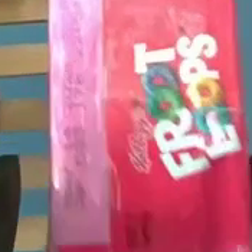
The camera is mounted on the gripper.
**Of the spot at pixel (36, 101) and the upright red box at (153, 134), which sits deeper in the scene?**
spot at pixel (36, 101)

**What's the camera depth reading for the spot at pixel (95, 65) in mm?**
96

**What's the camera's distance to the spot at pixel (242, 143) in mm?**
96

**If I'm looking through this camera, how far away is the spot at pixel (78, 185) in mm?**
93

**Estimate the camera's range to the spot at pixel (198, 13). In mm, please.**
99

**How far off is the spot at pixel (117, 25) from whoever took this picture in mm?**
98

